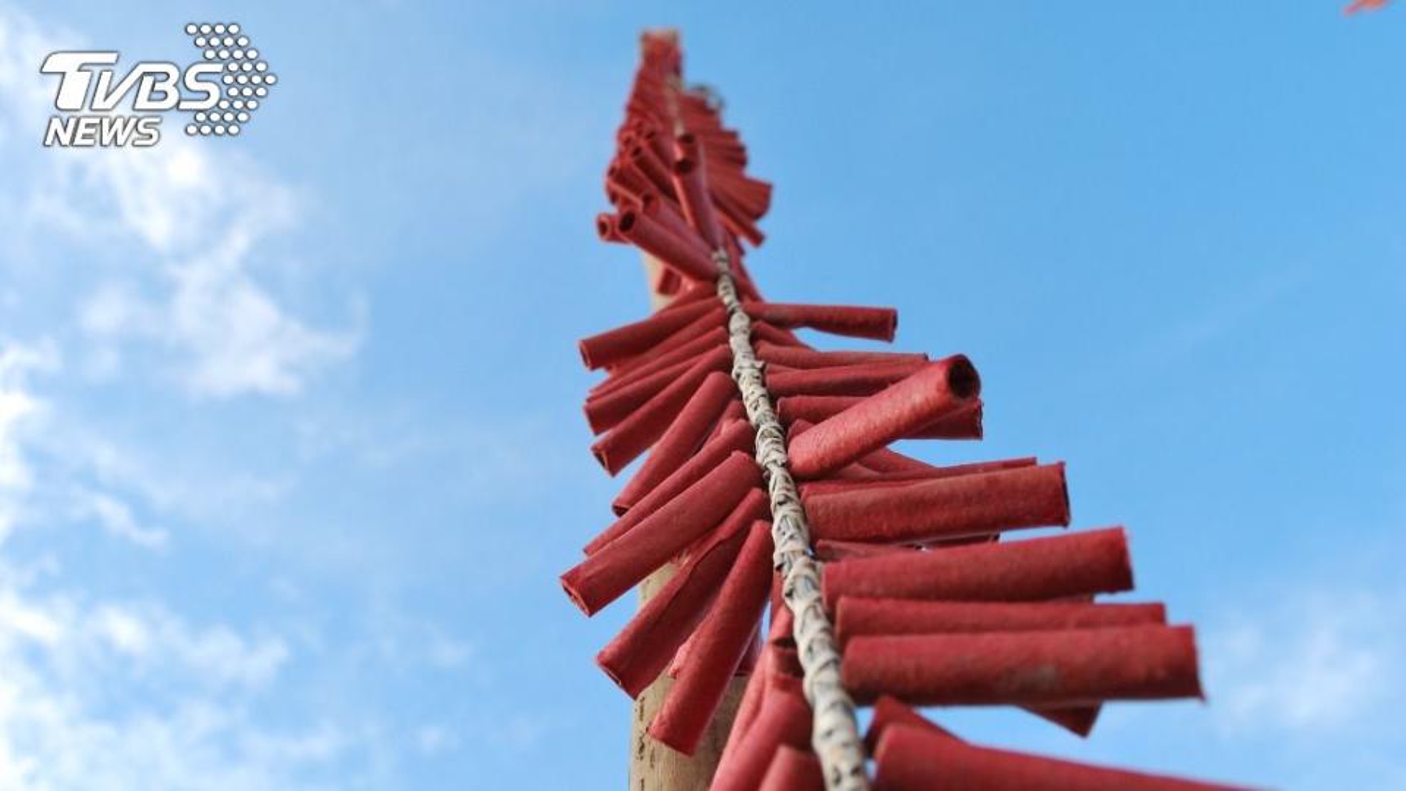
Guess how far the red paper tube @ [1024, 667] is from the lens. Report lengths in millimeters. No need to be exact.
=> 225 mm
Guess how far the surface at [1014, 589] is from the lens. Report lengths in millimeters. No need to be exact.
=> 244 mm
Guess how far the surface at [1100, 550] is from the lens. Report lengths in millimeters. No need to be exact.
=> 242 mm
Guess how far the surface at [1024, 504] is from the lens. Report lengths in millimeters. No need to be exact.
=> 265 mm
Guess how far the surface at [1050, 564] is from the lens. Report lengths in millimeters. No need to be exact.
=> 243 mm
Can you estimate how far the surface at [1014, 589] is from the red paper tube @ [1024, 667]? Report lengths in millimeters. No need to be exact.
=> 21 mm
